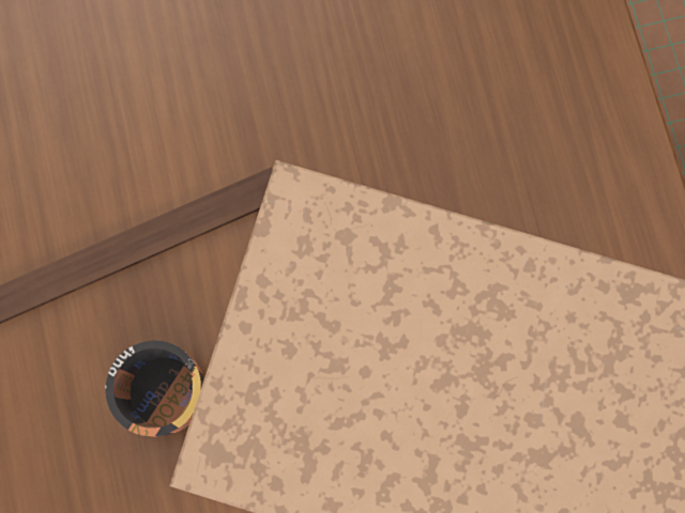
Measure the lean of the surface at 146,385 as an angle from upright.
90°.
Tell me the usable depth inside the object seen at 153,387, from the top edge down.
2.9 cm.
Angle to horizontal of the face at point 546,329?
0°.
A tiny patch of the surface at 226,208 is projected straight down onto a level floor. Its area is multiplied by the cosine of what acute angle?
0°.
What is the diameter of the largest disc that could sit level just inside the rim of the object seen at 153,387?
3.5 cm.
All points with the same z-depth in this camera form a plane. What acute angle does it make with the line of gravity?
79°.
